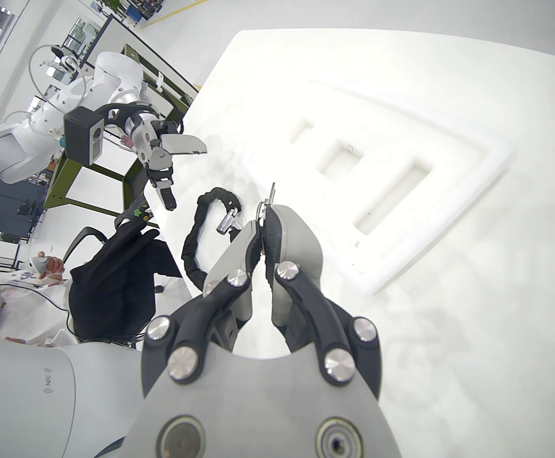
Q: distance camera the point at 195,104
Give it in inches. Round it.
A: approximately 25 inches
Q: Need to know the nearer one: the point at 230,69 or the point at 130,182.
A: the point at 230,69
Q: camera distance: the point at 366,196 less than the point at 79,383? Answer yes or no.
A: yes
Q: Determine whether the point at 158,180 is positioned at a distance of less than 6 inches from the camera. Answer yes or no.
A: no
